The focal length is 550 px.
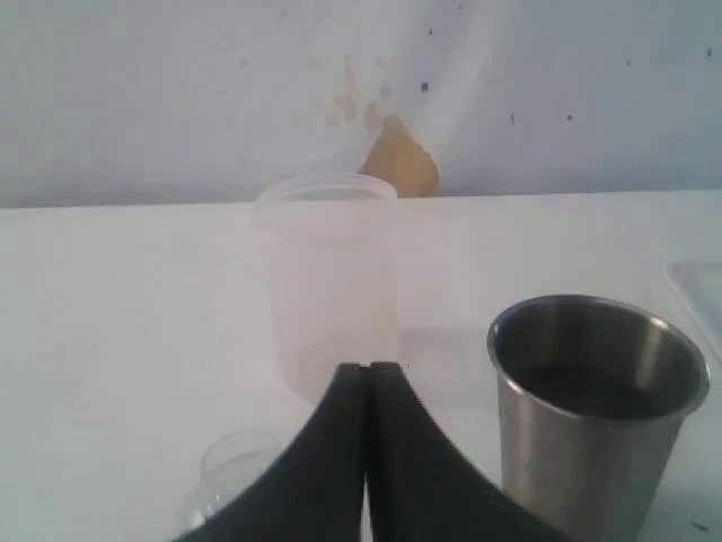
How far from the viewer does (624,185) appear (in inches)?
29.01

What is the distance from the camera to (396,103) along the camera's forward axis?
0.671m

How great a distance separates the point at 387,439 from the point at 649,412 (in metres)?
0.223

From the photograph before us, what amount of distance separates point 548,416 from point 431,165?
516mm

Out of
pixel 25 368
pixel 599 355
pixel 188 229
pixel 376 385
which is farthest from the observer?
pixel 188 229

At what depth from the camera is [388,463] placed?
0.080 m

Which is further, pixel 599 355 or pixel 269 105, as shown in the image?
pixel 269 105

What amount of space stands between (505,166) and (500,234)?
14.9 cm

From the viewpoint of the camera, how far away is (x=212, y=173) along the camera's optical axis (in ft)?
2.314

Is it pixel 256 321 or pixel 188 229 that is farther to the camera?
pixel 188 229

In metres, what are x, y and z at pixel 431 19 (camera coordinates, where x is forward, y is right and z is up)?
(0.630, 0.081, 0.255)

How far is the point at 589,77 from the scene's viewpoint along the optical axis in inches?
26.36

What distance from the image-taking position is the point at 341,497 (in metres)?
0.069

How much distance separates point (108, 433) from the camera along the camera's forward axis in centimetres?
37.4

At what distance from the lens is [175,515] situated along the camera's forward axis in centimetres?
31.6

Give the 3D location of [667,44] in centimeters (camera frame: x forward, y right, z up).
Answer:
(65.6, 36.0, 23.5)

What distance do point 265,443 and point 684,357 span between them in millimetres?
245
